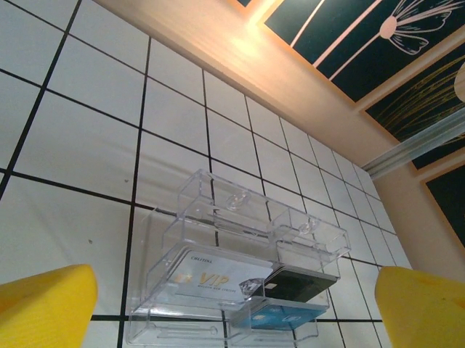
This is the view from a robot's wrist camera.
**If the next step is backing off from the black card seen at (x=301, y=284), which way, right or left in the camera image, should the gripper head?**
left

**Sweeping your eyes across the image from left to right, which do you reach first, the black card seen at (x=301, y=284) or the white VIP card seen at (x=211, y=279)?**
the white VIP card

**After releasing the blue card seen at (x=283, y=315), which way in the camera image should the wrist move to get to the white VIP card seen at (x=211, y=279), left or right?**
left

